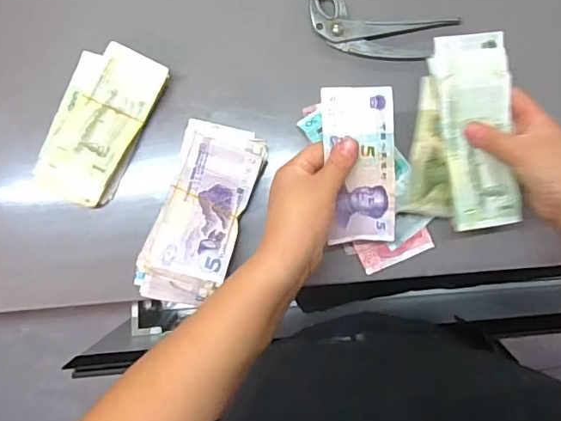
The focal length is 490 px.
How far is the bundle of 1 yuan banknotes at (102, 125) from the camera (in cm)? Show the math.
Edge pixels: (133, 49), (58, 200)
Actual span ≈ 15.9 cm
Span in pixels = √((133 − 58)² + (200 − 49)²) = 169 px
Distance from the camera = focal length × actual span ÷ span in pixels = 490 × 15.9 ÷ 169 = 46.1 cm
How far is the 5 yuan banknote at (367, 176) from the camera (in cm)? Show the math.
Edge pixels: (355, 87), (364, 241)
Actual span ≈ 13.1 cm
Span in pixels = √((364 − 355)² + (241 − 87)²) = 154 px
Distance from the camera = focal length × actual span ÷ span in pixels = 490 × 13.1 ÷ 154 = 41.7 cm
